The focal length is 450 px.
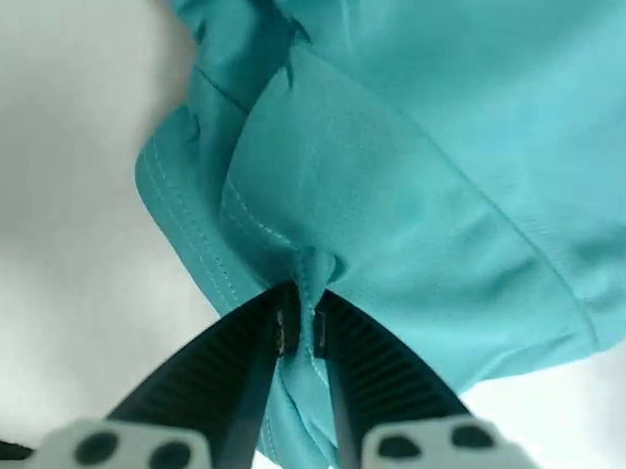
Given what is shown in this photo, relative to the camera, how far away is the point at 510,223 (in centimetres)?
14.9

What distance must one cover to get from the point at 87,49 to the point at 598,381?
0.706ft

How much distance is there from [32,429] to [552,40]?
224 mm

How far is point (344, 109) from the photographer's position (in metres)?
0.134

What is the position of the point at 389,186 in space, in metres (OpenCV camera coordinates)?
(0.024, -0.015, 0.139)

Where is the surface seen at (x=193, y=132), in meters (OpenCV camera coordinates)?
(-0.036, -0.031, 0.138)

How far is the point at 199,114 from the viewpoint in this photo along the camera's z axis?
135 mm

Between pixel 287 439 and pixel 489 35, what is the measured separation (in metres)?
0.144

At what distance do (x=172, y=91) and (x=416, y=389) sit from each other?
107 millimetres

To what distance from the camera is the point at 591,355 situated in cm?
17.1

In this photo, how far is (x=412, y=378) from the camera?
94 millimetres

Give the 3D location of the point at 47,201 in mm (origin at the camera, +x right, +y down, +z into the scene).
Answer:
(-85, -10, 148)

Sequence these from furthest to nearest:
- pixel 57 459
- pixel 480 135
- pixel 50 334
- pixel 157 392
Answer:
pixel 50 334, pixel 480 135, pixel 157 392, pixel 57 459

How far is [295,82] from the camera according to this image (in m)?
0.132

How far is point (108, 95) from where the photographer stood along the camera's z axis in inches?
5.42

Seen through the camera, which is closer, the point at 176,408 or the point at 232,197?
the point at 176,408

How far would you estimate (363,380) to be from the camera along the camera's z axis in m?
0.095

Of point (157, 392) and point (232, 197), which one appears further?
point (232, 197)

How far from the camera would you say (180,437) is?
0.073 meters

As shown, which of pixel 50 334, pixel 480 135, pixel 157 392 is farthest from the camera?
pixel 50 334

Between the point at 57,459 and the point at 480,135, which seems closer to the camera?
the point at 57,459

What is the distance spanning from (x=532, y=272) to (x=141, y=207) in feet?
0.434

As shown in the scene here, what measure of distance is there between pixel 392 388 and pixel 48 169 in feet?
0.403
